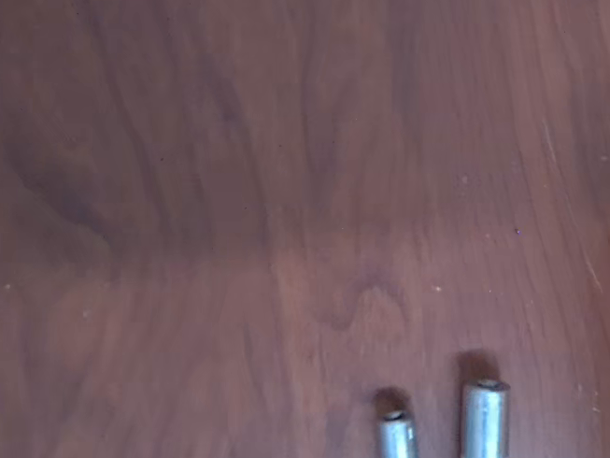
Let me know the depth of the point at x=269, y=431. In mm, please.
207 millimeters
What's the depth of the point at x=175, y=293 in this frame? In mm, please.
210 millimeters
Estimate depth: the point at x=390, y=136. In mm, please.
201 millimeters
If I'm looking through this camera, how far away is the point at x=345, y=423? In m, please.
0.204 meters
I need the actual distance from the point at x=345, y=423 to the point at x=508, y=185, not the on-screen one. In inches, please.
3.5 inches
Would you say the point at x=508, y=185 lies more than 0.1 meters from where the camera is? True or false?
true
